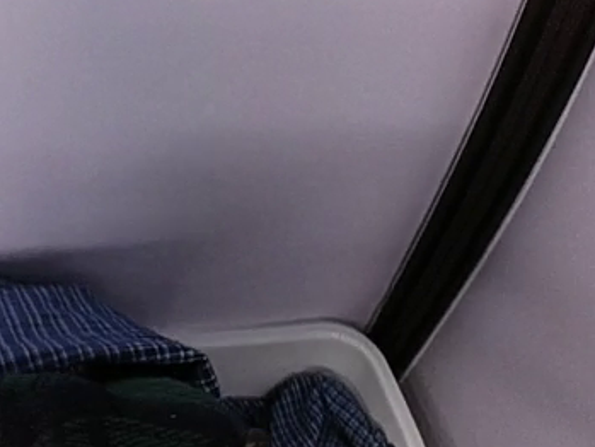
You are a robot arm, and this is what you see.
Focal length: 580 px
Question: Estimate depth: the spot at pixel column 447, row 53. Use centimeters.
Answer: Depth: 27.6 centimeters.

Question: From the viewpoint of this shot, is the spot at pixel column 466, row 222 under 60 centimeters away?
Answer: yes

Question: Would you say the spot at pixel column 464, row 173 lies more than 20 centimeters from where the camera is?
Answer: yes

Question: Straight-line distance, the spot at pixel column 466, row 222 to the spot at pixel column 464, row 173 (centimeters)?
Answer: 3.3 centimeters

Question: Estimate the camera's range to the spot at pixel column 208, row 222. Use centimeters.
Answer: Roughly 31.4 centimeters.

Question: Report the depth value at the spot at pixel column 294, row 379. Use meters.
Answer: 0.376 meters, roughly.

